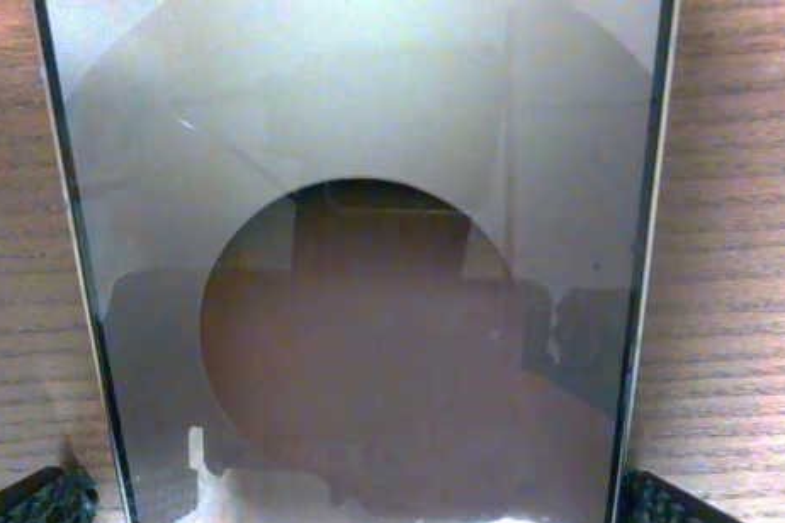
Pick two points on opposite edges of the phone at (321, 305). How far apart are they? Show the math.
Actual span ≈ 8.7 cm
Endpoints: (87, 305), (641, 305)
Span in pixels = 641 − 87 = 554 px
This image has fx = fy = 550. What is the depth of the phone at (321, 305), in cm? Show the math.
Depth = focal length × actual span / span in pixels = 550 × 8.7 / 554 = 8.6 cm
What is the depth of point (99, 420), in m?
0.093
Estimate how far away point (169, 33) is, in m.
0.074
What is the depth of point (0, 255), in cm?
8.5
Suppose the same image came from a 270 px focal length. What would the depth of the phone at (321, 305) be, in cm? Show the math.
Depth = focal length × actual span / span in pixels = 270 × 8.7 / 554 = 4.2 cm
